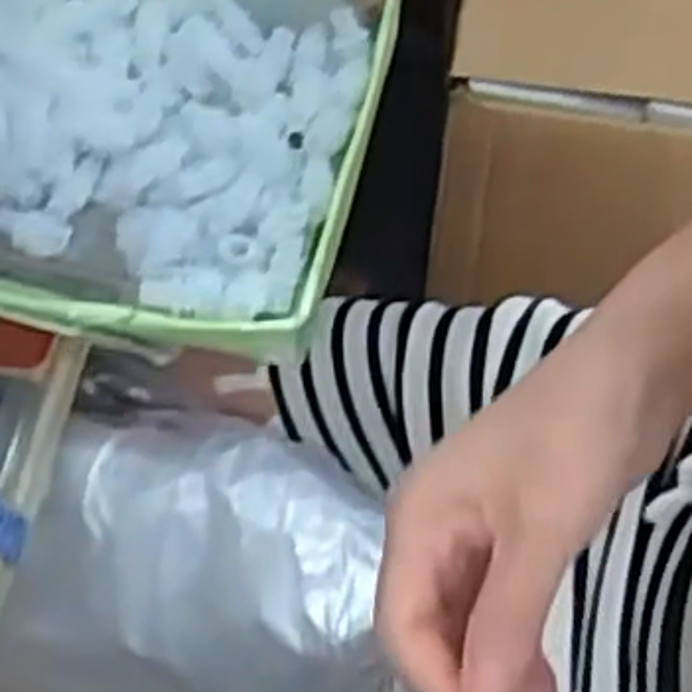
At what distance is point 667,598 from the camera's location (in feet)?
1.576

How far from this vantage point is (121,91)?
54.2cm

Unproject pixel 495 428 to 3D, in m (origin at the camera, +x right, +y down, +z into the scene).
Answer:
(0.044, 0.024, 0.371)

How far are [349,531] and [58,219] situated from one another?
0.192 meters

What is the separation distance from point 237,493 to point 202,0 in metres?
0.226

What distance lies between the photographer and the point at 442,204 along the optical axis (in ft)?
3.075

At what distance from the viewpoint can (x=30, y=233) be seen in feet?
1.744

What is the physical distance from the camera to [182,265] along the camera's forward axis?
51.2 cm

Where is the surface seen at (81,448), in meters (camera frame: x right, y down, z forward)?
(-0.131, 0.051, 0.620)

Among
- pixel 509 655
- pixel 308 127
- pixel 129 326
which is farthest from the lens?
pixel 308 127

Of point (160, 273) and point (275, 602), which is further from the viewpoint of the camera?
point (275, 602)

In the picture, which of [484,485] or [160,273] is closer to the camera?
[484,485]

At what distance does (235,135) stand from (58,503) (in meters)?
0.219

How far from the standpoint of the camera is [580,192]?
3.099 ft

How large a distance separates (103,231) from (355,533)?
17.8 cm

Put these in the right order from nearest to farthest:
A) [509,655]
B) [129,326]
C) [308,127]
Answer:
[509,655] → [129,326] → [308,127]

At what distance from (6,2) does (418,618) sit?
0.325 metres

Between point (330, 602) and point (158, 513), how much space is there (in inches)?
3.68

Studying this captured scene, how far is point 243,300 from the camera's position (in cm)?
49.3

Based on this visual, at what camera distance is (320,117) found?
53.4 centimetres

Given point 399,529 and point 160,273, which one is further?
point 160,273

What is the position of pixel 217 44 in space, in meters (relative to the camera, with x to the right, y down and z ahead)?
(-0.058, -0.136, 0.556)

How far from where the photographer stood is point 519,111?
0.877 meters
